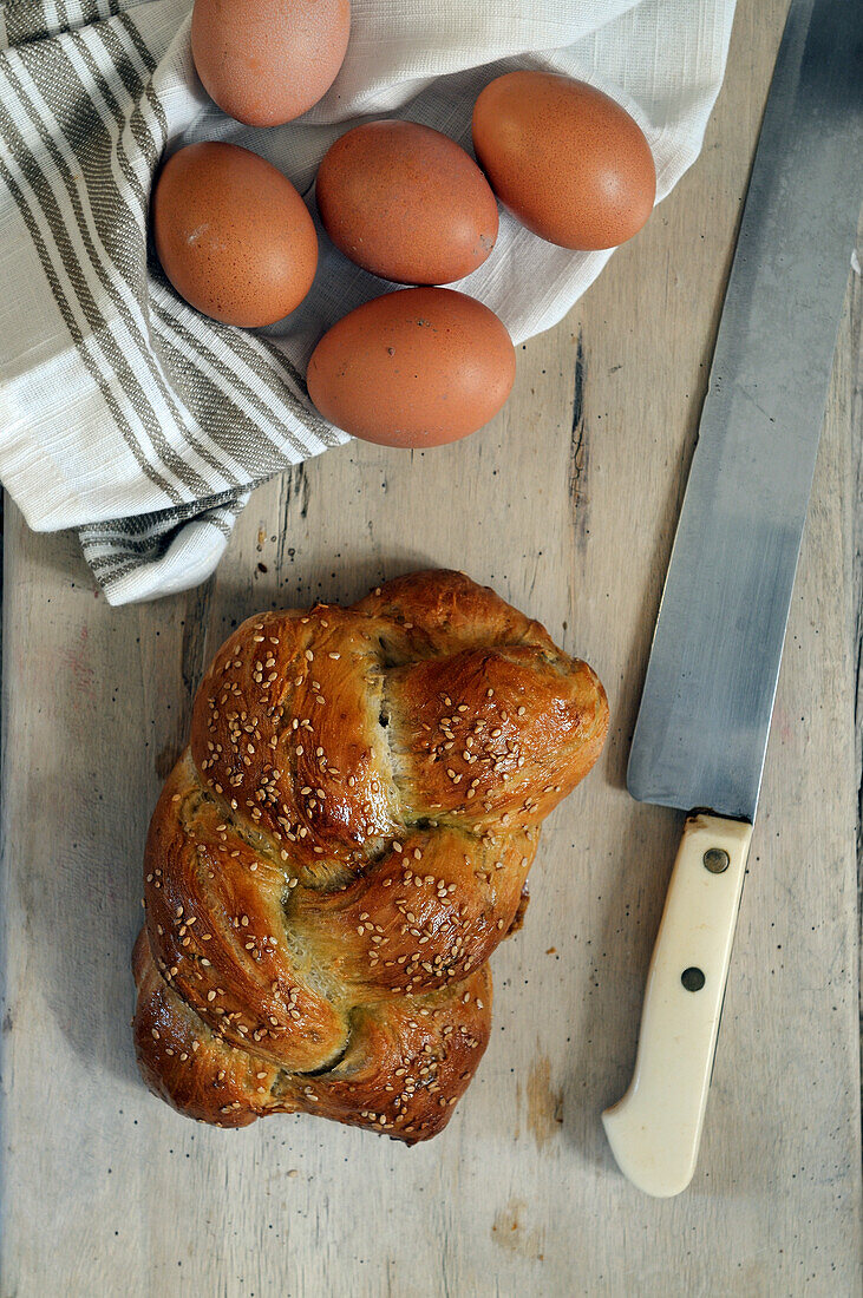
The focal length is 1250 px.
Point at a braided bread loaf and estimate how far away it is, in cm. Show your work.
Location: (352, 856)
Endpoints: (231, 1125), (472, 583)
Span in the image = √((472 − 231)² + (1125 − 583)²) = 593 px
Actual span ≈ 17.3 cm
Distance from the camera = focal length × actual span ÷ span in the image = 1250 × 17.3 ÷ 593 = 36.5 cm
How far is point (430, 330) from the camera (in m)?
0.340
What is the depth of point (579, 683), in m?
0.370
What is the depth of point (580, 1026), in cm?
40.8
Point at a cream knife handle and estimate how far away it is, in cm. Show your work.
Location: (682, 1010)
Endpoints: (646, 1192), (719, 818)
Span in the image = √((719 − 646)² + (1192 − 818)²) = 381 px
Actual span ≈ 12.1 cm
Distance from the camera = focal length × actual span ÷ span in the image = 1250 × 12.1 ÷ 381 = 39.7 cm
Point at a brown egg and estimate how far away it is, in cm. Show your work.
Location: (414, 368)
Endpoints: (311, 385), (512, 353)
Span in the image = √((512 − 311)² + (385 − 353)²) = 204 px
Actual span ≈ 5.7 cm
Distance from the camera = focal length × actual span ÷ span in the image = 1250 × 5.7 ÷ 204 = 34.9 cm
